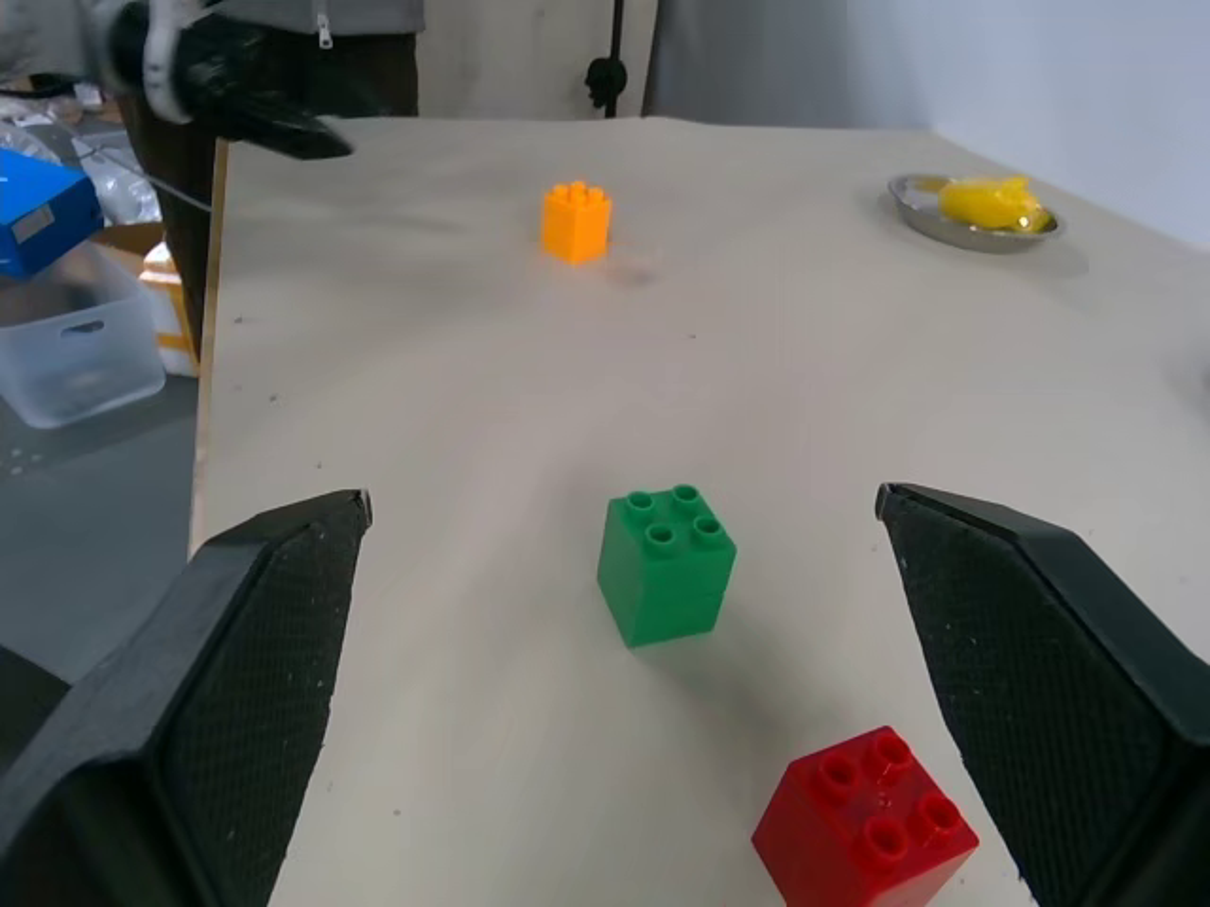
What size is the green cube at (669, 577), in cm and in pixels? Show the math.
True size ≈ 4.9 cm
Edges: (652, 492), (681, 638)
Apparent size = √((681 - 652)² + (638 - 492)²) = 149 px
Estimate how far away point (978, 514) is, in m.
0.082
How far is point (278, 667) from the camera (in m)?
0.073
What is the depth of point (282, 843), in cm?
7.4
